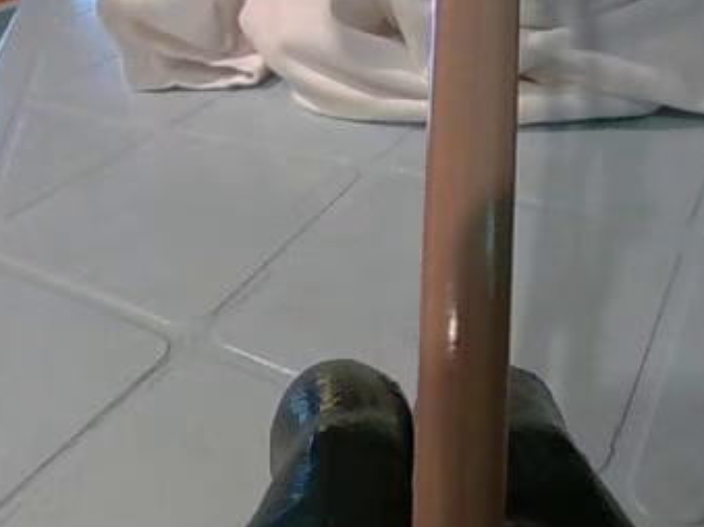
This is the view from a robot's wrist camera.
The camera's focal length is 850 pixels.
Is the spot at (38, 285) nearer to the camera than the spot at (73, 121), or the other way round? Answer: The spot at (38, 285).
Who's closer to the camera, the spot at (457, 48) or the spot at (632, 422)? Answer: The spot at (457, 48).
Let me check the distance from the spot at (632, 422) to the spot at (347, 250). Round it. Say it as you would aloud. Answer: Eleven centimetres.
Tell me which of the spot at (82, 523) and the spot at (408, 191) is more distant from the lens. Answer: The spot at (408, 191).
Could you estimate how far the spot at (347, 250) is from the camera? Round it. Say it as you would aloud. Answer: Twenty-six centimetres.
